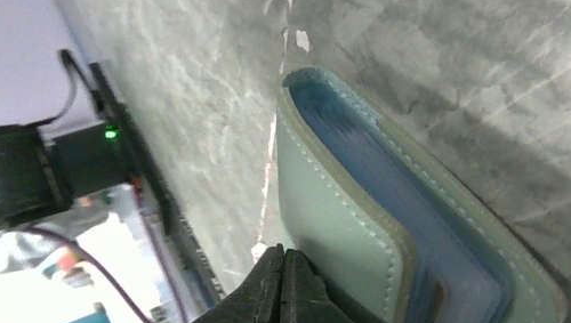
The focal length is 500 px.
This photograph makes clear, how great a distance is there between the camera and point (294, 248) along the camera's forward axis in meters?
0.143

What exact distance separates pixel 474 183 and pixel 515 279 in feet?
0.067

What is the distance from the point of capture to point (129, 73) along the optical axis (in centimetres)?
39.6

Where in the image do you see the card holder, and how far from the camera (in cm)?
(345, 225), 10.9 cm

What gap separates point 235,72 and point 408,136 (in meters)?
0.101

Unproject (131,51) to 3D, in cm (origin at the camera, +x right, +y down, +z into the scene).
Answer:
(-10.9, -7.7, 36.2)

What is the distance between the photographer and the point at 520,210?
0.296 ft

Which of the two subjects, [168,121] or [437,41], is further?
[168,121]

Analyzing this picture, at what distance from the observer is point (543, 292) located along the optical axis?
86mm

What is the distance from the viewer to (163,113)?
13.14 inches

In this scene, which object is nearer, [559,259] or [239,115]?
[559,259]

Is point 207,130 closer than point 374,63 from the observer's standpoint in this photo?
No

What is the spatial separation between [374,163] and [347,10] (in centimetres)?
3.7

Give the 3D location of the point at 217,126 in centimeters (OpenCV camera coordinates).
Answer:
(-3.2, -1.6, 23.9)

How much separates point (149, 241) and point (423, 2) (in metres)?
0.507

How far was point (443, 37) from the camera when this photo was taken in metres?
0.094

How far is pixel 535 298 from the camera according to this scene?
3.44 inches

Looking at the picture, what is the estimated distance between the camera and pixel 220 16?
18.9 cm
